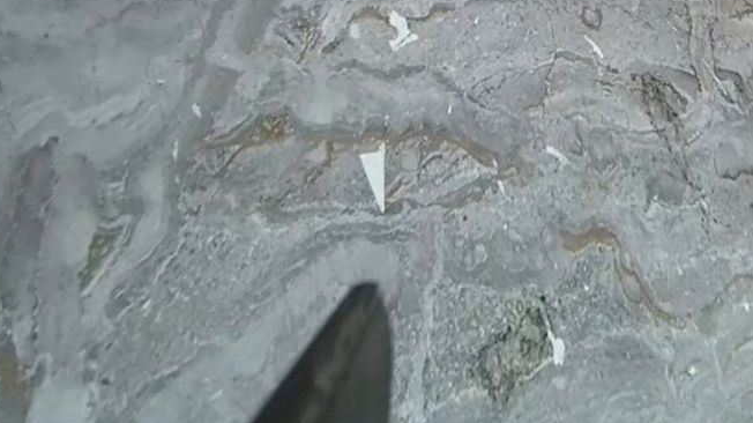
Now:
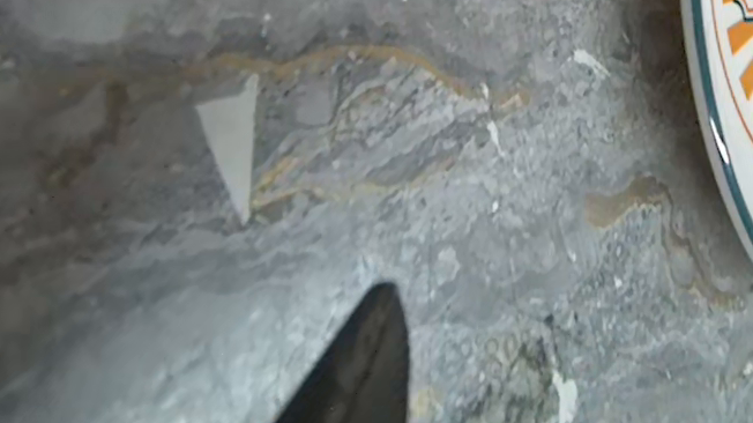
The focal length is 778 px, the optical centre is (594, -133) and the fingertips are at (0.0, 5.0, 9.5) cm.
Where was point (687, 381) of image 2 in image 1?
[643, 364]
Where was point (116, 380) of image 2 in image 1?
[334, 272]
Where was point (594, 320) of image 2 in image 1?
[572, 306]
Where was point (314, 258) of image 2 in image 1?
[414, 235]
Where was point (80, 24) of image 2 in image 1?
[315, 115]
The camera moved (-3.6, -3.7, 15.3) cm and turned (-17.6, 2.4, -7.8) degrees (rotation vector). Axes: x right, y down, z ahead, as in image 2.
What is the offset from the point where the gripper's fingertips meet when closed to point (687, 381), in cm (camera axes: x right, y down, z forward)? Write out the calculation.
Same point in image 1: (643, 364)
Lens distortion: small
With the camera's turn undone = (643, 364) rotated by (17.6, -2.4, 7.8) degrees = (562, 75)
Disparity in y = 75 - 381 = -306 px
Pixels from centre = 75 - (-133) = 208 px
Depth = (focal length * move down - pixels from centre * move ahead) / disparity = (778 * (-3.7) - 208 * 15.3) / (-306) = (-2878.6 - 3182.4) / (-306) = -6061 / (-306) = 19.8 cm
Right of the camera ~ 2.4 cm
Down from the camera ~ 12.2 cm
Offset = (right, down, depth) - fingertips = (2.4, 12.2, 19.8) - (0.0, 5.0, 9.5) = (2.4, 7.2, 10.3) cm
Between the fingers? no
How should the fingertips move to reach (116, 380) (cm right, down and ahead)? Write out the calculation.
Same point in image 1: (334, 272)
Lens distortion: small
With the camera's turn undone = (334, 272) rotated by (17.6, -2.4, 7.8) degrees = (291, -29)
Disparity in y = -29 - 380 = -409 px
Pixels from centre = -29 - (-133) = 104 px
Depth = (focal length * move down - pixels from centre * move ahead) / disparity = (778 * (-3.7) - 104 * 15.3) / (-409) = (-2878.6 - 1591.2) / (-409) = -4469.8 / (-409) = 10.9 cm
Right of the camera ~ -6.7 cm
Down from the camera ~ 6.7 cm
Offset = (right, down, depth) - fingertips = (-6.7, 6.7, 10.9) - (0.0, 5.0, 9.5) = (-6.7, 1.7, 1.4) cm
Between the fingers? no
